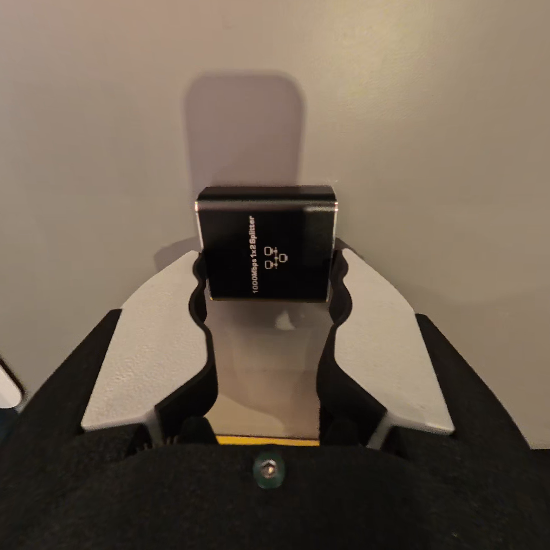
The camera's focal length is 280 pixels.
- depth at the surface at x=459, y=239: 135 mm.
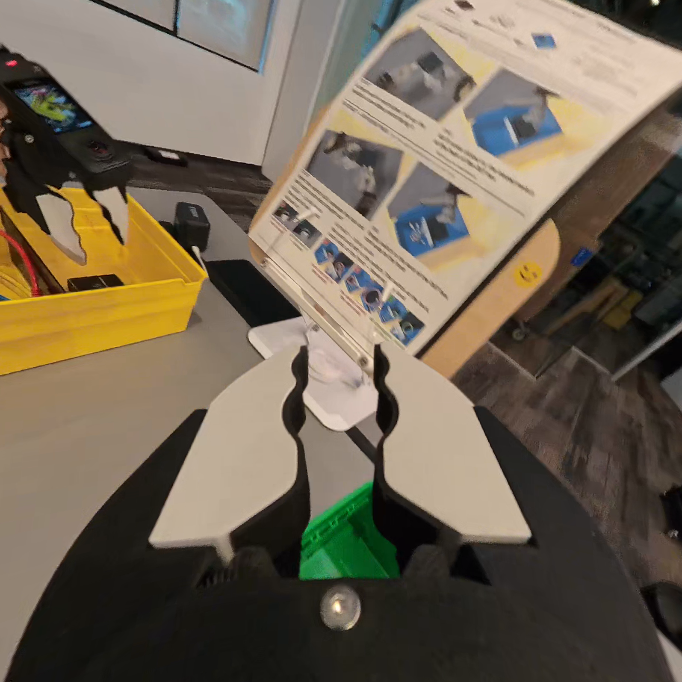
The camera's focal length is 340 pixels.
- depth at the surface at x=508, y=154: 350 mm.
